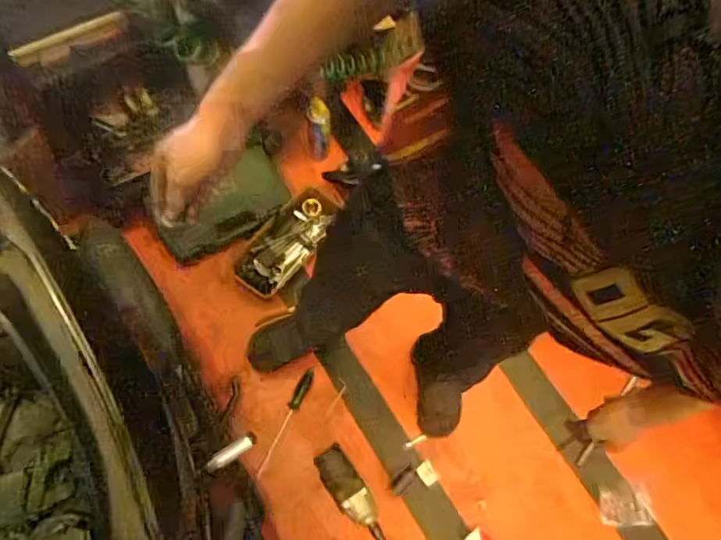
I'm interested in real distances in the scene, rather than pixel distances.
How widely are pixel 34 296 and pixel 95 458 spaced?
0.860 ft

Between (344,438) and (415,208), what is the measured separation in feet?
2.972

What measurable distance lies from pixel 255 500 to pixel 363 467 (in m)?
0.268

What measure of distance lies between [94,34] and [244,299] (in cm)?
74.5

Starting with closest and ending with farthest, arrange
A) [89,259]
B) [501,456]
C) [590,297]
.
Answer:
[590,297] < [89,259] < [501,456]

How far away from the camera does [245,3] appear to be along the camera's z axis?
1.059 m

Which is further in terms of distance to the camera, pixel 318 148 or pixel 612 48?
pixel 318 148

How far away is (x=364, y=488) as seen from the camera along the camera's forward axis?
1041 millimetres

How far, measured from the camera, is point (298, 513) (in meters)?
1.182

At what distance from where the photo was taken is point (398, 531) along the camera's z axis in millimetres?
1234

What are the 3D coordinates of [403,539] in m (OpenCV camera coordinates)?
(0.101, 0.636, 1.227)

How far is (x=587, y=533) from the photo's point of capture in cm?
125.7

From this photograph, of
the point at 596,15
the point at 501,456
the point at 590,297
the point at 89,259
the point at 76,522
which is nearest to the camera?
the point at 596,15

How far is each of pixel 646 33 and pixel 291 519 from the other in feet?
3.959

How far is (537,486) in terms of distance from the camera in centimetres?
129.6

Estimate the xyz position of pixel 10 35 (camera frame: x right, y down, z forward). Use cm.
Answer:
(-70.9, -47.6, 105.5)

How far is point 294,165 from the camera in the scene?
150.4 cm

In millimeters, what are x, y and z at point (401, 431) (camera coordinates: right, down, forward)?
(104, 413, 1335)

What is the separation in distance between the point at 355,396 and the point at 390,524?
31.6 centimetres

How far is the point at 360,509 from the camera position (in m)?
1.028

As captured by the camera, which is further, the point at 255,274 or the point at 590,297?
the point at 255,274

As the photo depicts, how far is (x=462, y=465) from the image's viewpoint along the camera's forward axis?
4.301 feet
